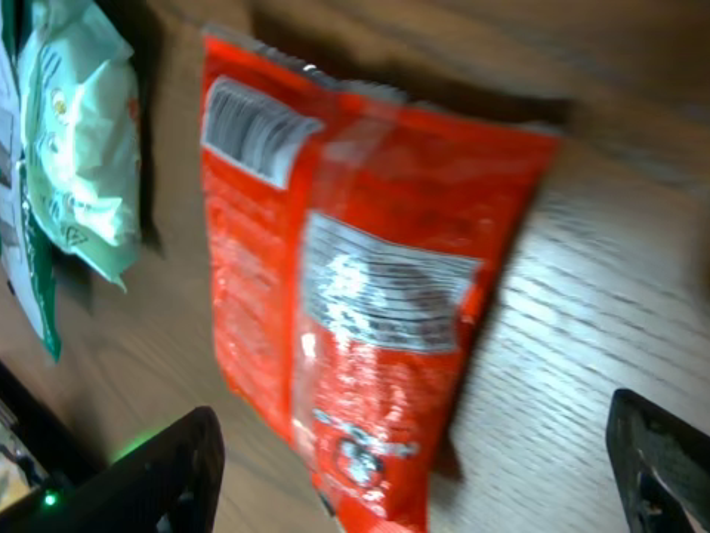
Prompt: If a robot sorting these two by position mixed up its rule and ordered them right-to-left instead of left-to-right, which comes first, the packet at pixel [76, 73] or the red snack pouch?
Response: the red snack pouch

Prompt: Which side of the red snack pouch, right or left, should a spoon go if it must sit between the red snack pouch and the packet at pixel [76, 73] in the picture?
Response: left

